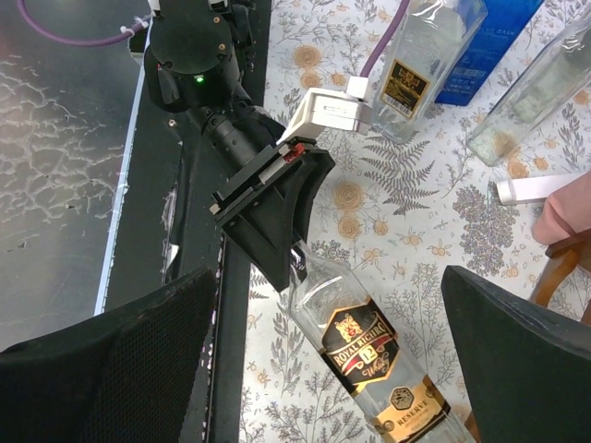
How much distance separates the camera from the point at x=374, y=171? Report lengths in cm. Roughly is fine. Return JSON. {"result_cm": 51}
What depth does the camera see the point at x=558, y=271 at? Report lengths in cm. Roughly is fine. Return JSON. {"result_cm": 44}
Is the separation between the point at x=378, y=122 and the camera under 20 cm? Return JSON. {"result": false}
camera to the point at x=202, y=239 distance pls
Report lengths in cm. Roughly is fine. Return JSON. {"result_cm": 48}
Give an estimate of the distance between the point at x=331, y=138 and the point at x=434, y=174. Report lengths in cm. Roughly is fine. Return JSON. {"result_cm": 14}
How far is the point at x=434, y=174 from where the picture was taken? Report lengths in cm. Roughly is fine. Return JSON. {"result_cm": 51}
